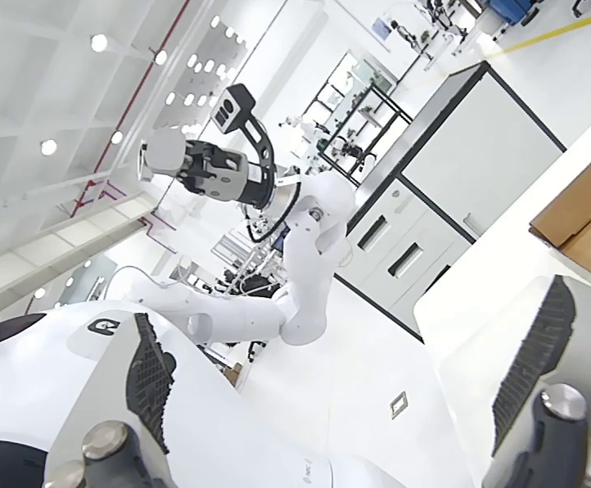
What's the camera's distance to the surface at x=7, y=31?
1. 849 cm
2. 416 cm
2.
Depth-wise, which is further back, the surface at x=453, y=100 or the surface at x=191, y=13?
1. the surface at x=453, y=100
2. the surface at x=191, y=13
2.
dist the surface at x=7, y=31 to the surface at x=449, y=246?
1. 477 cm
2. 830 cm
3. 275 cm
1.
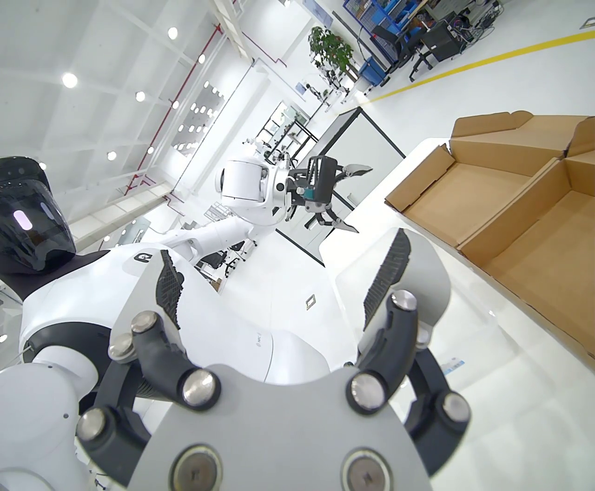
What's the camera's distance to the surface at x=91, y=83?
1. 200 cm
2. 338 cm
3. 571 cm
2.
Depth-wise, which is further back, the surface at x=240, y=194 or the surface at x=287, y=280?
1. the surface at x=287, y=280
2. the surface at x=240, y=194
1.
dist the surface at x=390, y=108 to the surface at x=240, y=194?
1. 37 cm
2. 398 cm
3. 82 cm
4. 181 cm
2.
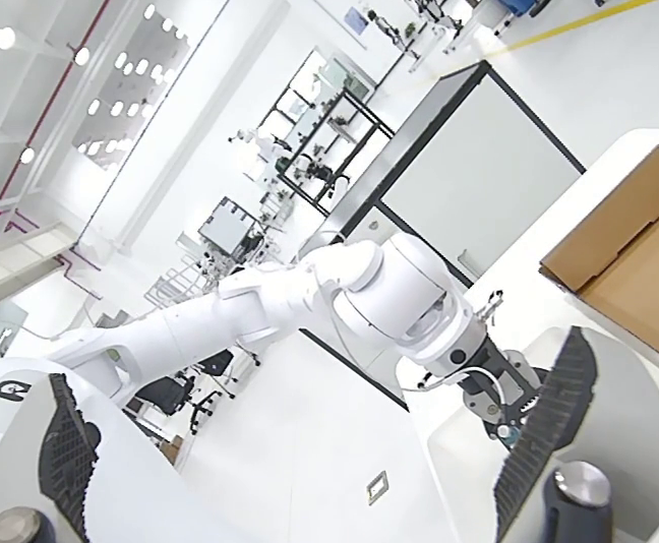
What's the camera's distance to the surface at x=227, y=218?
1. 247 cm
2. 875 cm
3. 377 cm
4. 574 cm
4.
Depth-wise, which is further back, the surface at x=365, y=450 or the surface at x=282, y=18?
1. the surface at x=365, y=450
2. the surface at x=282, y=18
2.
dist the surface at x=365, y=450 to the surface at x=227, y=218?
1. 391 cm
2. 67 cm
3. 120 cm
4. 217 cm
1.
